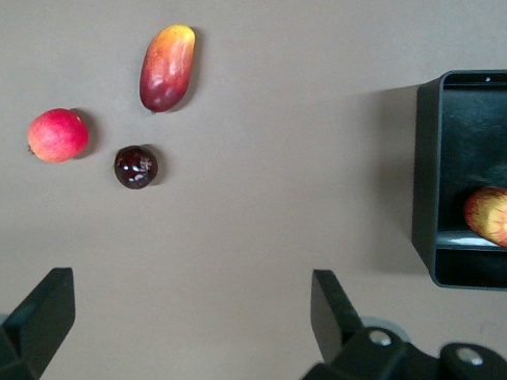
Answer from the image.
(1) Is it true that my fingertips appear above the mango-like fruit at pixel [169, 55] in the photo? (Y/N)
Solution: N
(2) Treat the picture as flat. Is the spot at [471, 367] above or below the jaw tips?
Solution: below
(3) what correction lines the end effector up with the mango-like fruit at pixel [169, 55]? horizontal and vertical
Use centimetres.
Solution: 5.3 cm left / 13.6 cm up
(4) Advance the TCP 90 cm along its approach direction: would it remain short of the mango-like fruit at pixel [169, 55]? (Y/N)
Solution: N
